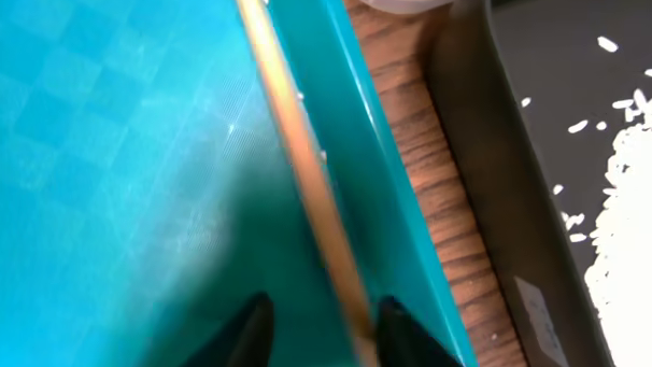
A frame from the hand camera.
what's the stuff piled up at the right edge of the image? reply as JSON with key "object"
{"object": "white grains that look like rice"}

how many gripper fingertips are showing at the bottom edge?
There are two fingertips showing.

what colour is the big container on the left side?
teal blue

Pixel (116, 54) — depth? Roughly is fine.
9 cm or so.

